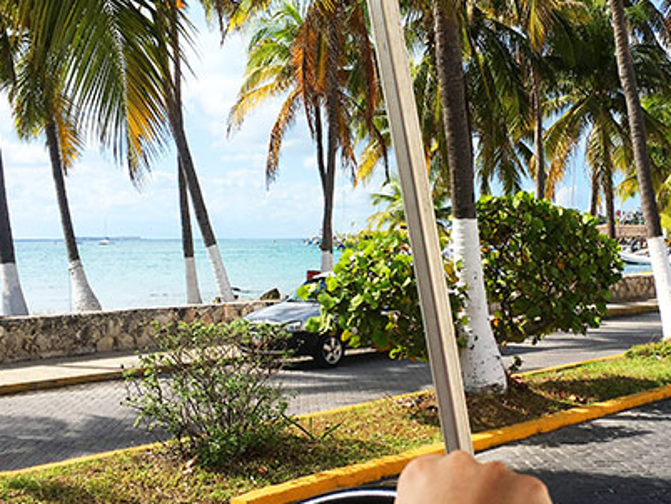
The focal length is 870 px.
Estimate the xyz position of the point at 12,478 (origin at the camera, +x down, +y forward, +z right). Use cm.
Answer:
(177, 707, -250)

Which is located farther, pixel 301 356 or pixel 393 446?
pixel 301 356

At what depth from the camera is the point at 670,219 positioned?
4910cm

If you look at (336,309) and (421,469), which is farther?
(336,309)

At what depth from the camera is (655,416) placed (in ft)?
30.3

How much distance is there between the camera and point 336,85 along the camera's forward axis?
67.2 ft

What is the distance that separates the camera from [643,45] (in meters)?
28.3

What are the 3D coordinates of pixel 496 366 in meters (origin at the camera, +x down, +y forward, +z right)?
(1.26, 9.45, 1.78)

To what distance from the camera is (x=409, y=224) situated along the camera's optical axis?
220 cm

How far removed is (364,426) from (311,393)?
133 inches

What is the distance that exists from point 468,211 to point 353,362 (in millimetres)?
6470

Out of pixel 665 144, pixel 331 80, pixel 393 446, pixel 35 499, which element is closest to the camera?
pixel 35 499

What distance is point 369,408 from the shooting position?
31.3 ft

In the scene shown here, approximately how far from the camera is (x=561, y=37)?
984 inches

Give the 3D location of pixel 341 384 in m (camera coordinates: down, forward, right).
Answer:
(1.92, 12.64, 0.10)

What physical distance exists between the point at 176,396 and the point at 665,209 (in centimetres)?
4281

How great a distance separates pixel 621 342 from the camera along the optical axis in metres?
16.1

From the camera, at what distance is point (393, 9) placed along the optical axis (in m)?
2.21

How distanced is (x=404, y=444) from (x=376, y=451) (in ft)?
1.23

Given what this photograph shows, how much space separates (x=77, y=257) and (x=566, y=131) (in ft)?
53.8

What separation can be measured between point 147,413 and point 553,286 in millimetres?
5018

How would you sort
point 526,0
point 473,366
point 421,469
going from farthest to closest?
point 526,0, point 473,366, point 421,469

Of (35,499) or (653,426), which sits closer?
(35,499)
